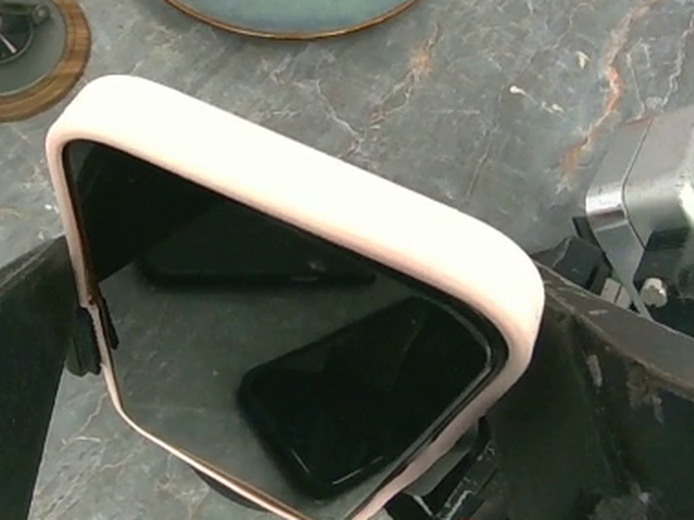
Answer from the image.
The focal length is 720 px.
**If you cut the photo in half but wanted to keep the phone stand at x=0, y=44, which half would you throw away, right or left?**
right

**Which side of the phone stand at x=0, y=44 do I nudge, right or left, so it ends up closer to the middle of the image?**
left

